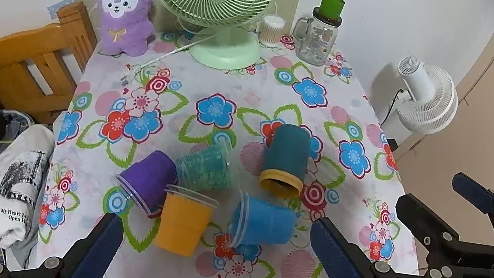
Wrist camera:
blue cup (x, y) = [261, 221]
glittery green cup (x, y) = [208, 166]
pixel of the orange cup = [182, 219]
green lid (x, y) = [331, 7]
